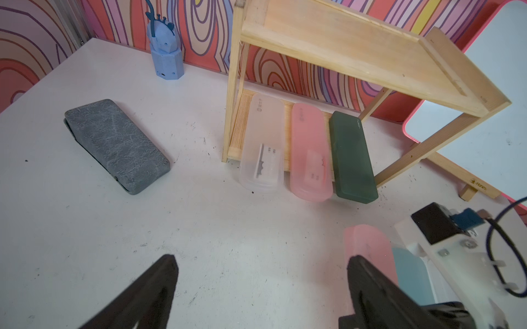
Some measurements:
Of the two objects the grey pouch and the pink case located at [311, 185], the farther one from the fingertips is the grey pouch.
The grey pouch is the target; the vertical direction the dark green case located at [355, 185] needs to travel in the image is up.
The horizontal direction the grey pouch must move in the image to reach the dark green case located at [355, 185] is right.
